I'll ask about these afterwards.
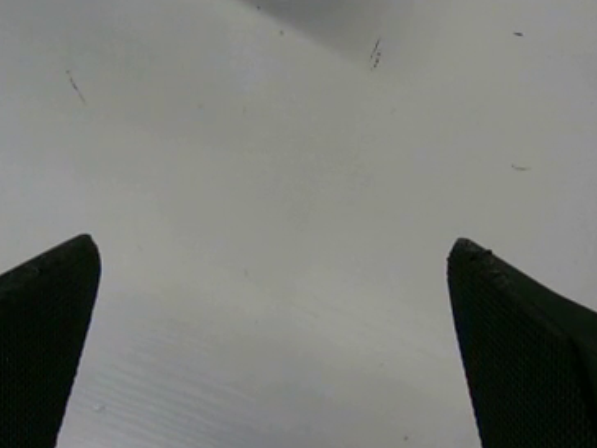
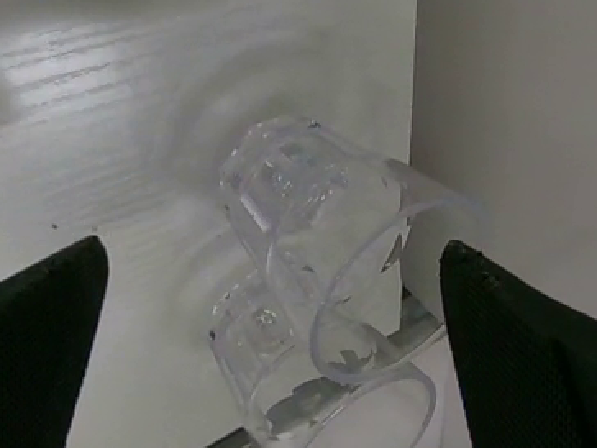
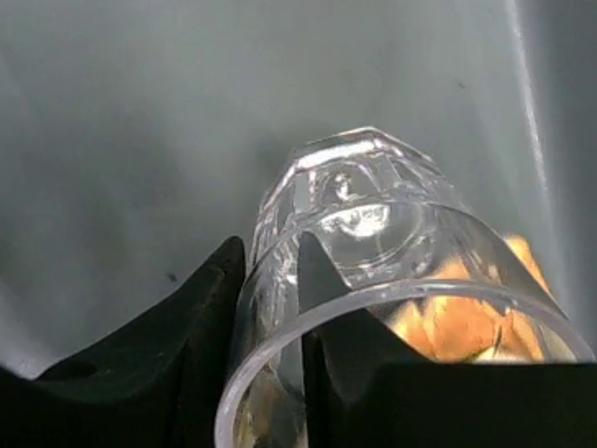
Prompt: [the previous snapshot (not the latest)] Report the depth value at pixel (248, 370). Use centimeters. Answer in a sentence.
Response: Pixel (248, 370) sits about 25.2 centimeters away.

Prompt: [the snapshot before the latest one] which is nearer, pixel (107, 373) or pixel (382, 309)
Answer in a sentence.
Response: That would be pixel (107, 373).

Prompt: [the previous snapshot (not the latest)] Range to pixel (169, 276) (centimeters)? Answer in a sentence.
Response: Pixel (169, 276) sits about 22.9 centimeters away.

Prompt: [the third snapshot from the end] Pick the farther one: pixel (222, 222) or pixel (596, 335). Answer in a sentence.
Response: Pixel (222, 222) is farther.

